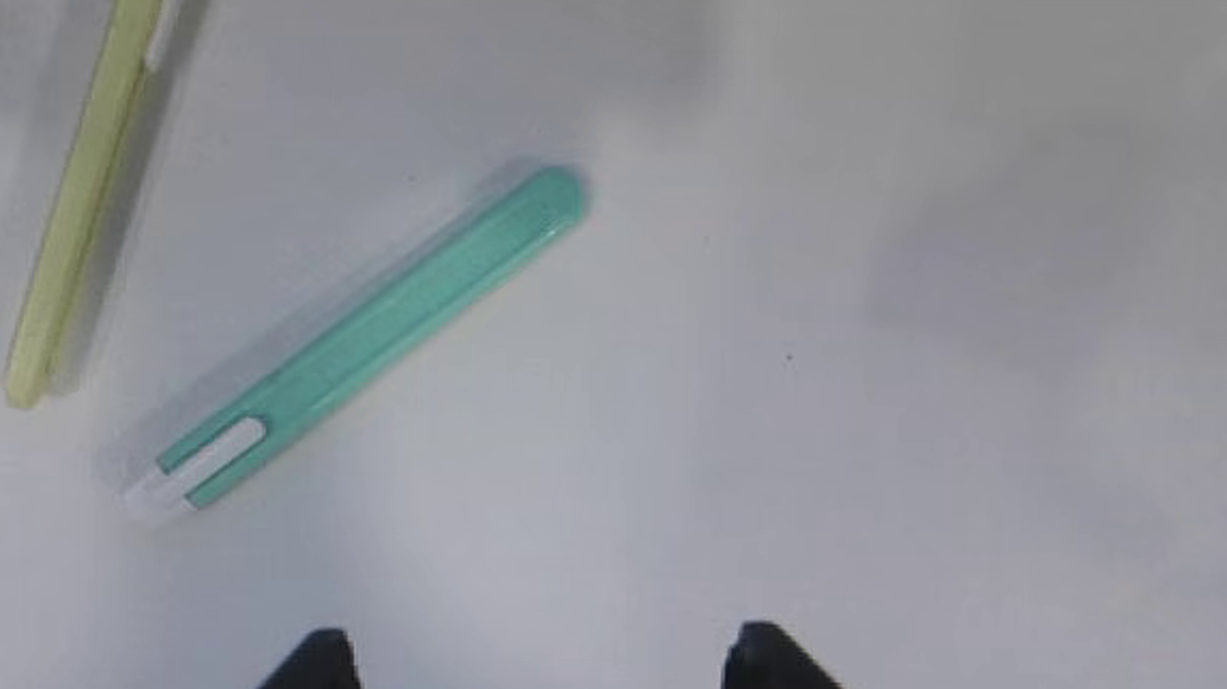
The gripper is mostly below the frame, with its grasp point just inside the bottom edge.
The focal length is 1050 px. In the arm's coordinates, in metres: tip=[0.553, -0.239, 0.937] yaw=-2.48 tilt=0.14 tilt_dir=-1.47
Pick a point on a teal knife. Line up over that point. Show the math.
Teal knife: pixel (359, 348)
Spot straight below the gripper: (479, 361)
Error right in the image ≈ -0.028 m
Error up in the image ≈ 0.004 m
Image right, in the arm's axes = (cos(yaw), sin(yaw)) = (cos(-2.48), sin(-2.48)) = (-0.789, -0.614)
Image up, in the arm's axes = (-sin(yaw), cos(yaw)) = (0.614, -0.789)
Move = error right * image right + error up * image up = -0.028 * (-0.789, -0.614) + 0.004 * (0.614, -0.789) = (0.025, 0.014) m
New position = tip + move = (0.553, -0.239) + (0.025, 0.014) = (0.578, -0.225) m
Distance to move = sqrt(0.025^2 + 0.014^2) = 0.029 m
Lined up before moving (within 0.02 m)? 0.029 >= 0.02, so no
